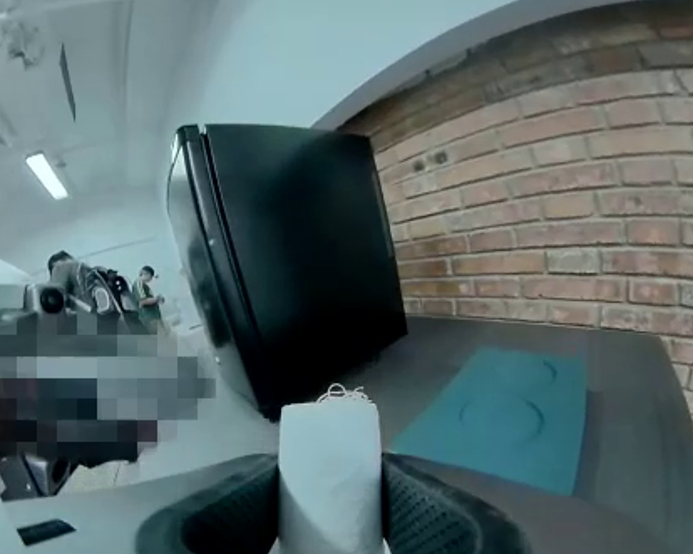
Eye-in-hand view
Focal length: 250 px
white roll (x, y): <333, 491>
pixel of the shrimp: Shrimp not found.
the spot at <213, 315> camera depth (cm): 40.9
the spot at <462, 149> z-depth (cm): 59.8
